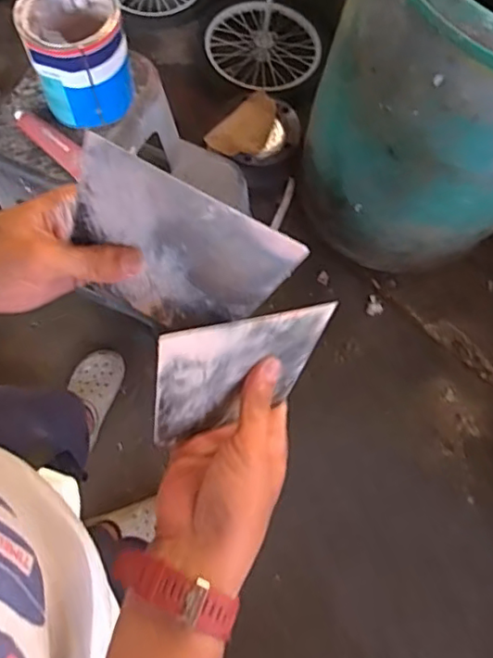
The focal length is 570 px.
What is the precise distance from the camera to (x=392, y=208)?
4.056ft

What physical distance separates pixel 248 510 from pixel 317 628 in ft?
3.839

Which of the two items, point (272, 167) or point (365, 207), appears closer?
point (365, 207)

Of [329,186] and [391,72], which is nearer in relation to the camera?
[391,72]

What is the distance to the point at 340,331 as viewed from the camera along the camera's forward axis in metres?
1.552

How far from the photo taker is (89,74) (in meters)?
0.847

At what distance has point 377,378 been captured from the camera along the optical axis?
1533mm

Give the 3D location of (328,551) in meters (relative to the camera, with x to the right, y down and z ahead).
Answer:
(0.188, 0.501, 1.462)

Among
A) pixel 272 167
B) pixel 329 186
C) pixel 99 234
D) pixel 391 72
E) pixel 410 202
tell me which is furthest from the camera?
pixel 272 167

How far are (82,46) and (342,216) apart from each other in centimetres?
79.0

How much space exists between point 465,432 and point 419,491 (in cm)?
18.4

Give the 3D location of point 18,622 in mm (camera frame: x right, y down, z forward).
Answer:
(-138, 170, 372)

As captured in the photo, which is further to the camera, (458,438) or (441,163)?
(458,438)

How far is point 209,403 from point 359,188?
0.948 meters

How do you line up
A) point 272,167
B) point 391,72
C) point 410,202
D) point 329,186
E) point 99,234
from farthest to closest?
point 272,167 → point 329,186 → point 410,202 → point 391,72 → point 99,234

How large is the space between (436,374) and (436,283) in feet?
0.786

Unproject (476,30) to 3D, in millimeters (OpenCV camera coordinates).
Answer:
(323, -420, 752)

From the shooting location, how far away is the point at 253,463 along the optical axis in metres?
0.391

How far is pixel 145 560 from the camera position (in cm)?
38.4

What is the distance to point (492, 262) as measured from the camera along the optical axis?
1.658 m

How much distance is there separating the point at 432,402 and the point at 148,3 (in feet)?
4.956

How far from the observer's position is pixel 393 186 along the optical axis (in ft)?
3.804

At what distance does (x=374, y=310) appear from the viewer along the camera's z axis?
1.564m
